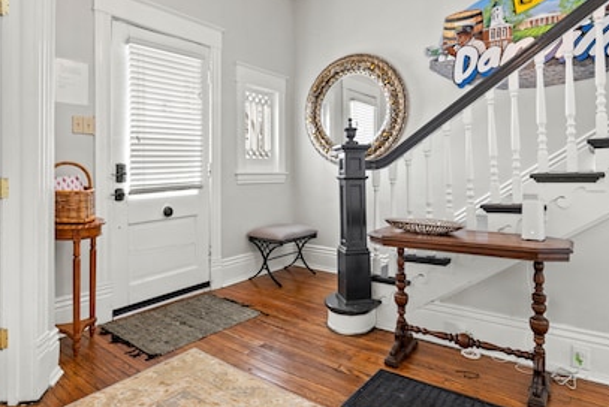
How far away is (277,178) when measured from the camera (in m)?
4.36

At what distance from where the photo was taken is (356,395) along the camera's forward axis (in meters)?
2.06

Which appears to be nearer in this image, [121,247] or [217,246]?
[121,247]

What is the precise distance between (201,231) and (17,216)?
1808mm

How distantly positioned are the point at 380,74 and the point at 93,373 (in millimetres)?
3358

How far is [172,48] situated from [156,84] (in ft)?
1.14

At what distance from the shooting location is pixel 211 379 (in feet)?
7.02

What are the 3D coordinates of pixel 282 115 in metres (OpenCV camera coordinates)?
(-0.27, -0.99, 4.41)

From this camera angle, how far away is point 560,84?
316 cm

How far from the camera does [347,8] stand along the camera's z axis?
13.5 feet

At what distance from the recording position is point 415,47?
148 inches

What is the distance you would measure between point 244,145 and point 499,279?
249 centimetres

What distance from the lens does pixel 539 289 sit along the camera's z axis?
2064mm

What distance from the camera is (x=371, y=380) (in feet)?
7.25

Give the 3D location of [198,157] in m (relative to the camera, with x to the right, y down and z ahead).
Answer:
(-0.95, -0.41, 3.46)

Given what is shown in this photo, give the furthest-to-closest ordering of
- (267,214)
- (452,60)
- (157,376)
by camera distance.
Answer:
(267,214), (452,60), (157,376)

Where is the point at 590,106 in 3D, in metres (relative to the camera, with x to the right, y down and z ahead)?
(2.08, -0.72, 3.08)

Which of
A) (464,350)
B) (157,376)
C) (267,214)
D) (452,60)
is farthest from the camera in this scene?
(267,214)

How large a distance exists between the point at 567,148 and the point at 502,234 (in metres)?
0.58

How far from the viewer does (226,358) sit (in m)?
2.39

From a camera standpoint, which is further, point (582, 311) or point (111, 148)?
point (111, 148)

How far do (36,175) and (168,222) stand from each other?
1487 mm

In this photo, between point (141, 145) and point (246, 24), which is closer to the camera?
point (141, 145)
